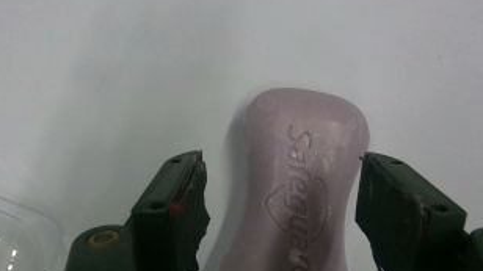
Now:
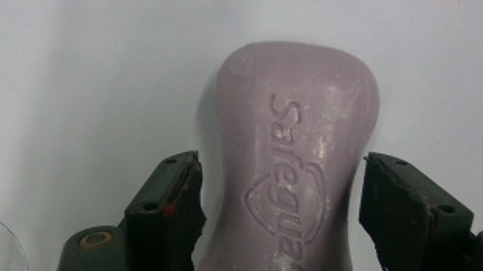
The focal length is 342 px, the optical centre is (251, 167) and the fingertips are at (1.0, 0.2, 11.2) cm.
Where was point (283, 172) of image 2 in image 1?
[295, 183]
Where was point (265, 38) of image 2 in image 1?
[285, 85]
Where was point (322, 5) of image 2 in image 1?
[326, 64]
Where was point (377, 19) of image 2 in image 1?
[368, 77]
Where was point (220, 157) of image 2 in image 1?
[246, 172]
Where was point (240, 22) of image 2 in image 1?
[262, 72]
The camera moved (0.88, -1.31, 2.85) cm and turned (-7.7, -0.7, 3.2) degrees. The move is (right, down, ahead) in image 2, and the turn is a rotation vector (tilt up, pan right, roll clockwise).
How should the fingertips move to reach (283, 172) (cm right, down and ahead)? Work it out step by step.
In image 1: (295, 183)
Lens distortion: small
With the camera's turn undone = (295, 183) rotated by (7.7, 0.7, -3.2) degrees = (299, 134)
Shift in y = 134 − 172 = -38 px
Pixels from centre = 134 − 167 = -33 px
Depth = (focal length × move down − pixels from centre × move ahead) / shift = (342 × (-1.31) − (-33) × 2.85) / (-38) = (-448.02 − (-94.05)) / (-38) = -353.97 / (-38) = 9.3 cm
Right of the camera = (x − centre x) × depth / focal length = (283 − 251) × 9.3 / 342 = 0.9 cm
Down from the camera = (y − centre y) × depth / focal length = (172 − 167) × 9.3 / 342 = 0.1 cm
Offset = (right, down, depth) − fingertips = (0.9, 0.1, 9.3) − (1.0, 0.2, 11.2) = (-0.1, -0.1, -1.9) cm
Between the fingers? yes
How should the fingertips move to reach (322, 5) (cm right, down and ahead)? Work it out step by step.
In image 1: (326, 64)
Lens distortion: small
With the camera's turn undone = (326, 64) rotated by (7.7, 0.7, -3.2) degrees = (327, 7)
Shift in x = 327 − 322 = 5 px, too small to triangulate
Depth by eye ≈ 12.2 cm
Right of the camera = (x − centre x) × depth / focal length = (322 − 251) × 12.2 / 342 = 2.5 cm
Down from the camera = (y − centre y) × depth / focal length = (5 − 167) × 12.2 / 342 = -5.8 cm
Offset = (right, down, depth) − fingertips = (2.5, -5.8, 12.2) − (1.0, 0.2, 11.2) = (1.5, -6.0, 1.0) cm
Between the fingers? no
